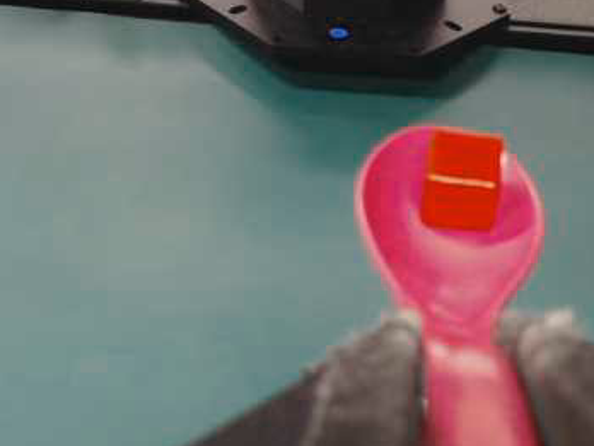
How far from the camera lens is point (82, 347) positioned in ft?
1.56

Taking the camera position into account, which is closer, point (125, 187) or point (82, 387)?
point (82, 387)

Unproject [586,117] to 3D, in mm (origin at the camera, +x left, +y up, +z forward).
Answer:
(-168, 62, 641)

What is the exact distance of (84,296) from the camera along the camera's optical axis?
0.50 meters

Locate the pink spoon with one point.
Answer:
(465, 310)

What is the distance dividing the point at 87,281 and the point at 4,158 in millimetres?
103

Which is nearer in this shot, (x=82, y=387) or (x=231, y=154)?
(x=82, y=387)

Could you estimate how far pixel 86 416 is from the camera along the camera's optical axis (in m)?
0.45

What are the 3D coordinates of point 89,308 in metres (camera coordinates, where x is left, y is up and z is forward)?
(0.091, -0.038, 0.495)

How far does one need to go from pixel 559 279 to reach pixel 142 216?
20.4 centimetres

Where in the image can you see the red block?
(465, 180)

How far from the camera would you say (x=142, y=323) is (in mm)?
490

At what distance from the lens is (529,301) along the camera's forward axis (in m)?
0.52

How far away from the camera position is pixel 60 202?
550 mm

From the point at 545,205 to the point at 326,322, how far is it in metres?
0.15

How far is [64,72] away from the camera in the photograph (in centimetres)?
64.0

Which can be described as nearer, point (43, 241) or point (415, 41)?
point (43, 241)

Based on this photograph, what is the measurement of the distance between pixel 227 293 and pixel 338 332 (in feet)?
0.18

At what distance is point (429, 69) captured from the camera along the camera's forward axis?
649 millimetres
